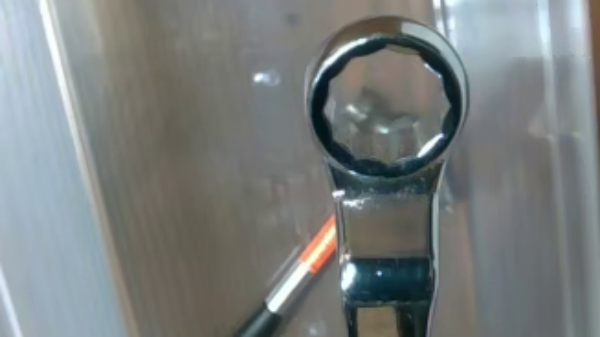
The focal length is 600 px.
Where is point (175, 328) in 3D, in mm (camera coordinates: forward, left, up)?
(278, 56, -73)

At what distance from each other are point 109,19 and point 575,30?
0.681 ft

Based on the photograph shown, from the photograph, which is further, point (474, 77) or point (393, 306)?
point (474, 77)

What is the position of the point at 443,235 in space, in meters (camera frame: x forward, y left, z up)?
(0.282, -0.070, -0.032)

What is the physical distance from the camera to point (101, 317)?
0.274 m

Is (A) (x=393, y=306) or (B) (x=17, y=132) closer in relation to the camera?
(A) (x=393, y=306)

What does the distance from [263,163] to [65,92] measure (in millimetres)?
85

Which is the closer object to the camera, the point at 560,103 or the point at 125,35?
the point at 125,35

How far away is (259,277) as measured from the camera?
27.8 cm

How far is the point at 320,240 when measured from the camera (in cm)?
27.7

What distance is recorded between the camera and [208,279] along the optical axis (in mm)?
275

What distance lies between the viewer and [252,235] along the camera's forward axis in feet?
0.898

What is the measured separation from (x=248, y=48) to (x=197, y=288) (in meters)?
0.110

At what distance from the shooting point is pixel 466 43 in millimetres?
266

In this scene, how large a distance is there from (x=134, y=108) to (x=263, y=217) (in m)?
0.071

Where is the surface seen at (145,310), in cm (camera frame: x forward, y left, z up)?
(27.6, 6.8, -6.4)

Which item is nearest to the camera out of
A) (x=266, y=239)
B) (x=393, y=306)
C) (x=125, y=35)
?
(x=393, y=306)

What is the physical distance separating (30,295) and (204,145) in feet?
0.324

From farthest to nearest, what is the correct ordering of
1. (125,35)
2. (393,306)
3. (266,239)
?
(266,239) > (125,35) > (393,306)

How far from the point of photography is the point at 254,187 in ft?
0.886

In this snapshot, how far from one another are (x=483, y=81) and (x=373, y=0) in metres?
0.063

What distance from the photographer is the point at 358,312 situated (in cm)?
7.4

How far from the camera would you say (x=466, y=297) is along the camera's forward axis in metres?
0.289
